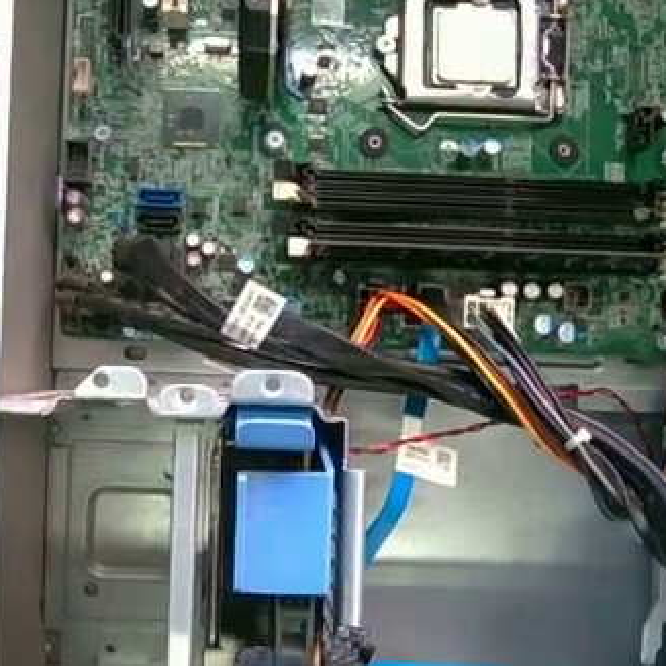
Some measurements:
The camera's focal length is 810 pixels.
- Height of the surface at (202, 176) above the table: 1.8 centimeters
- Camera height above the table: 32.9 centimeters
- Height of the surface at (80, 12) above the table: 1.7 centimeters
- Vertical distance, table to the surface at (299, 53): 1.6 centimeters
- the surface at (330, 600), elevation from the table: 15.0 centimeters
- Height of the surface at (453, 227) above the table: 2.7 centimeters
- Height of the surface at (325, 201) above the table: 2.9 centimeters
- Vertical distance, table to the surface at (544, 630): 0.0 centimeters
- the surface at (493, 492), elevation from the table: 0.0 centimeters
